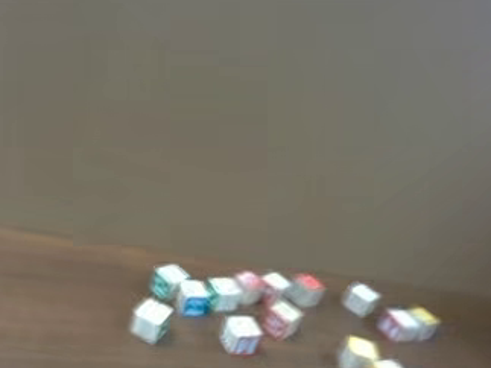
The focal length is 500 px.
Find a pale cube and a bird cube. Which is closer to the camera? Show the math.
Pale cube: at (359, 298), depth ≈ 67.7 cm
Bird cube: at (151, 315), depth ≈ 52.2 cm
Depths: 52.2 < 67.7
Answer: bird cube
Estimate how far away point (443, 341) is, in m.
0.667
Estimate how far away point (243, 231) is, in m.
0.700
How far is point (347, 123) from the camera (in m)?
0.633
